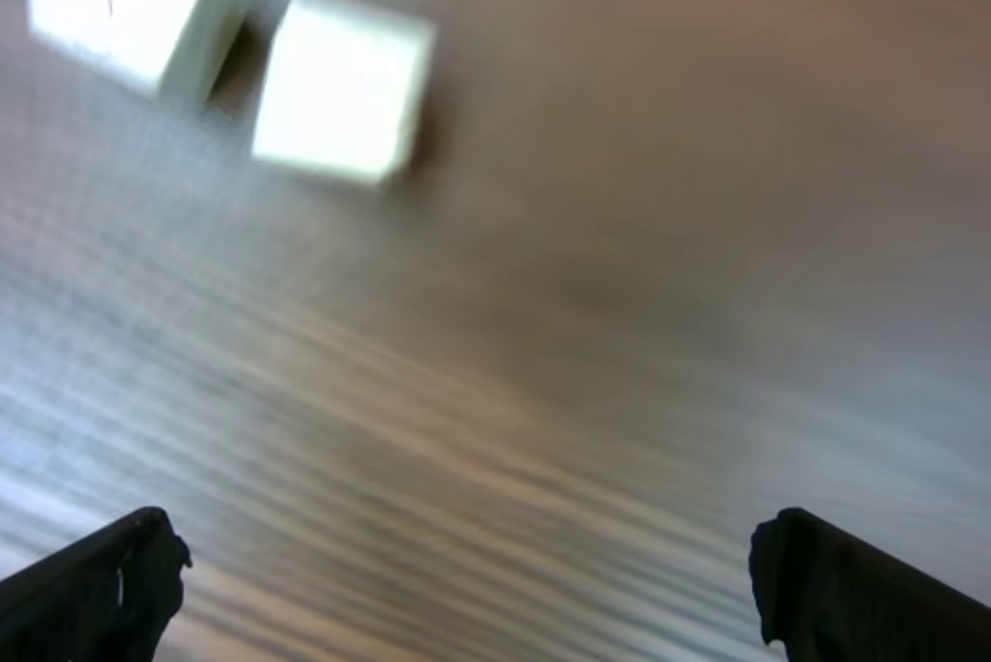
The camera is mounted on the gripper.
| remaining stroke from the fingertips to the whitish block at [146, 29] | 7.7 centimetres |
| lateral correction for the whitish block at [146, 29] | left |
